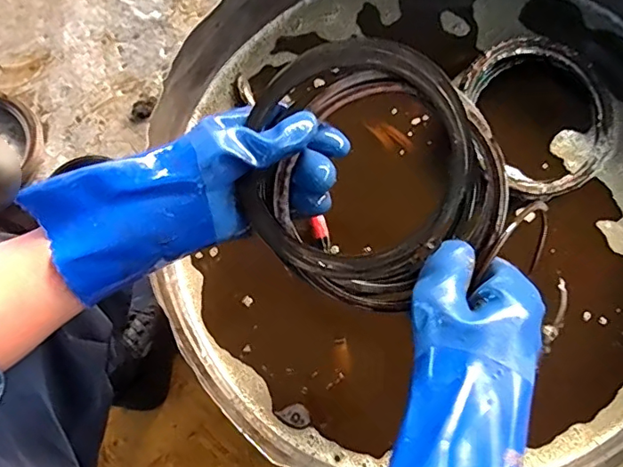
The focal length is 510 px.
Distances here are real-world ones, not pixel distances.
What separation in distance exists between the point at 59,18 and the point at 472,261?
2.907 ft

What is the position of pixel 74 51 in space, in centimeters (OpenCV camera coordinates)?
(-41.1, -31.3, 91.4)

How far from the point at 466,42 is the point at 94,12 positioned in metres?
0.684

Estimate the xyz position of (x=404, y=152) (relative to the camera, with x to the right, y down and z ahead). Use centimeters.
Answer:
(9.7, -8.3, 54.9)

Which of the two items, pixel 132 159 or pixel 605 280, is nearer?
pixel 132 159

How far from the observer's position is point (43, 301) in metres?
0.333

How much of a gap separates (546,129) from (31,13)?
886mm

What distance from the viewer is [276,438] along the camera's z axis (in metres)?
0.466

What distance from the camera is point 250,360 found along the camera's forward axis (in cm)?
49.4

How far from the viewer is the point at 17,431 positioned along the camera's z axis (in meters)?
0.391

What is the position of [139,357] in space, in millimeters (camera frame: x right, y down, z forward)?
(-234, 169, 683)

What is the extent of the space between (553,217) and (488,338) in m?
0.253

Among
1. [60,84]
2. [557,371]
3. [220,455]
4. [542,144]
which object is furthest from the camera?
[60,84]

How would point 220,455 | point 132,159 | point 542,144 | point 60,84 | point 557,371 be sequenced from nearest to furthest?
1. point 132,159
2. point 557,371
3. point 542,144
4. point 220,455
5. point 60,84

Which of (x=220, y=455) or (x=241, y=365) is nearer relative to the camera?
(x=241, y=365)

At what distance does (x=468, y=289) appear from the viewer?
1.160ft

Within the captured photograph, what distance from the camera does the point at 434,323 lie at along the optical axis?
13.04 inches

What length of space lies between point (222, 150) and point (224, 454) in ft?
1.852

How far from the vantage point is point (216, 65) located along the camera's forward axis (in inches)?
22.18

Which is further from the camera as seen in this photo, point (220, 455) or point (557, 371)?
point (220, 455)

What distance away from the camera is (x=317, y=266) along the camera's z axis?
36.2 cm

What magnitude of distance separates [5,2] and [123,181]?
0.836 metres

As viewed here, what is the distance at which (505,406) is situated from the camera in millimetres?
299
